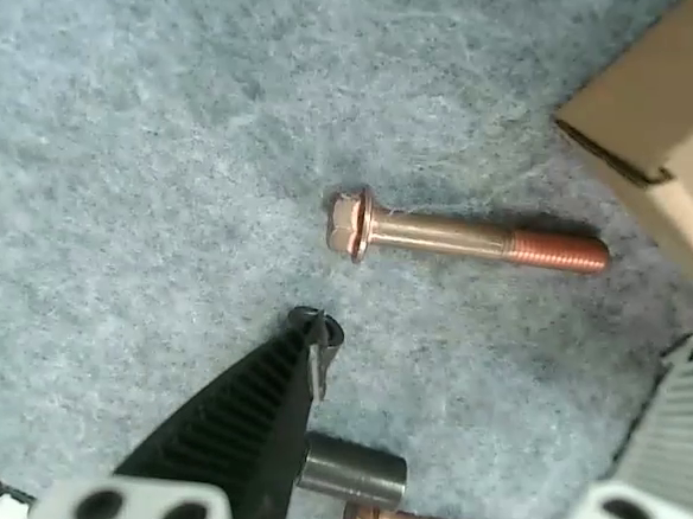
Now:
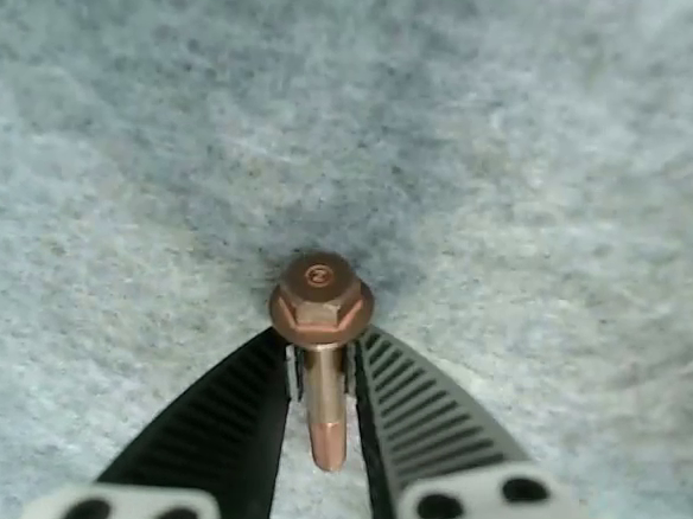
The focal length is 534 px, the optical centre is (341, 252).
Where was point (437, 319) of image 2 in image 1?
[339, 107]
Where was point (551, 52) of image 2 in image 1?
out of view
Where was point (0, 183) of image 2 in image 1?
out of view
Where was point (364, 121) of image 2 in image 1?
out of view
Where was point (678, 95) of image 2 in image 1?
out of view
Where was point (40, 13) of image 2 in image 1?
out of view
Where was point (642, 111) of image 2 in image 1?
out of view
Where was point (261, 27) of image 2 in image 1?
out of view
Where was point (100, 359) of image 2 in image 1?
out of view
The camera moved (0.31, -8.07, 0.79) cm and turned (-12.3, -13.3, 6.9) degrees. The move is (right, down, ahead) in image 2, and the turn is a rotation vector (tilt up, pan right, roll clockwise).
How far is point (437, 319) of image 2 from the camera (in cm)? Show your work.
In image 1: (339, 107)
Lens distortion: small
Without the rotation = (339, 107) rotated by (12.3, 13.3, -6.9) degrees = (444, -38)
Disparity in y = -38 - 319 = -357 px
Pixels from centre = -38 - 252 = -290 px
Depth = (focal length × move down - pixels from centre × move ahead) / disparity = (534 × (-8.07) - (-290) × 0.79) / (-357) = (-4309.38 - (-229.1)) / (-357) = -4080.28 / (-357) = 11.4 cm
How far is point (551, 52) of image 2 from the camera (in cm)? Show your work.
In image 1: out of view, so can't triangulate
Depth by eye ≈ 7.8 cm
